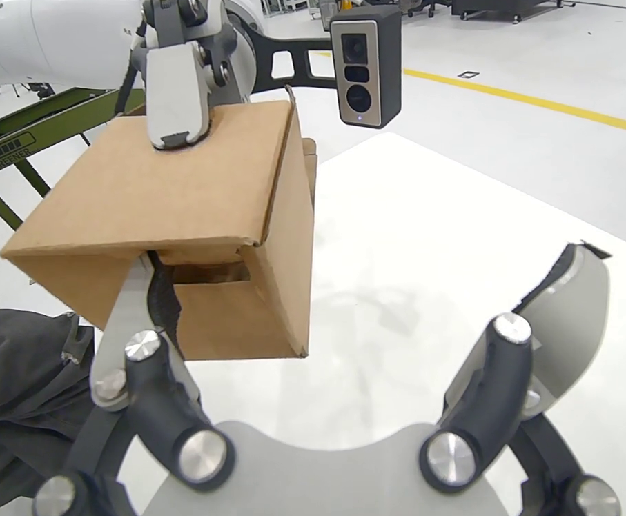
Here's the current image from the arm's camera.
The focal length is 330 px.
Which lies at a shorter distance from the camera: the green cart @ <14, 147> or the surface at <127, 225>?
surface at <127, 225>
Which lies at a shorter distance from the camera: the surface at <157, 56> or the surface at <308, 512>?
surface at <308, 512>
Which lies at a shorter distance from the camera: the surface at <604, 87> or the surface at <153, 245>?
surface at <153, 245>
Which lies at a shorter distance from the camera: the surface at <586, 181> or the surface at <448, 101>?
surface at <586, 181>
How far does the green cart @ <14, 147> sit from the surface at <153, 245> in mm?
797
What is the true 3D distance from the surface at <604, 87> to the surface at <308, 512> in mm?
2515
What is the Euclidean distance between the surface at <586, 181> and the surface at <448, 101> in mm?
1034
